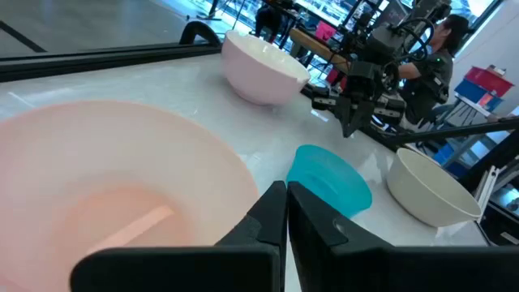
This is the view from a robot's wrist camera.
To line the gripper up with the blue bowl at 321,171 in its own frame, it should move 8.5 centimetres to the right and 12.5 centimetres down.
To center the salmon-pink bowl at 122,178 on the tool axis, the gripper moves 14.8 centimetres to the left and 5.9 centimetres down.
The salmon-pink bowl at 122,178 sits 20.8 centimetres from the gripper's fingertips.
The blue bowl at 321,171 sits 42.6 centimetres from the camera.
